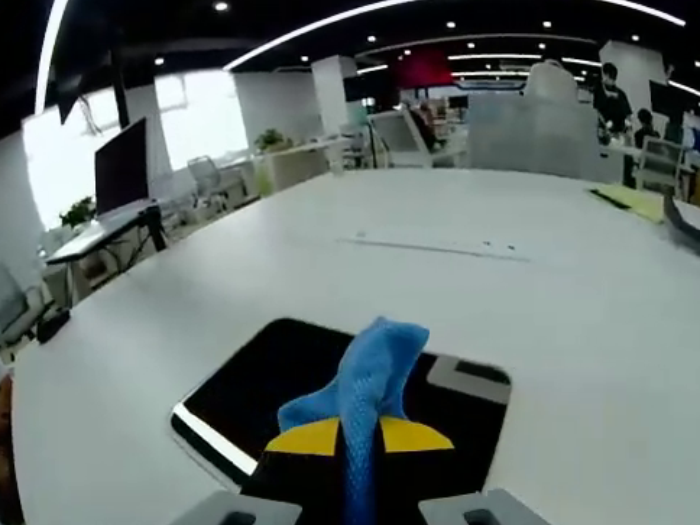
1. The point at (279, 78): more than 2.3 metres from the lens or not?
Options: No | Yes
Yes
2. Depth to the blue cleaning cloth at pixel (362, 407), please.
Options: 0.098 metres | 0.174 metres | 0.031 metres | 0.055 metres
0.098 metres
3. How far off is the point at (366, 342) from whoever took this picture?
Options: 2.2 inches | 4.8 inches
4.8 inches
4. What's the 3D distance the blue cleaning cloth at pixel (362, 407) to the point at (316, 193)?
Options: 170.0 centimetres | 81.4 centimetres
81.4 centimetres
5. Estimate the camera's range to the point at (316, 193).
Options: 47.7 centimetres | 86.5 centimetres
86.5 centimetres
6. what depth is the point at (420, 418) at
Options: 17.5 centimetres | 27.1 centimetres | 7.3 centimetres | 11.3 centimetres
17.5 centimetres
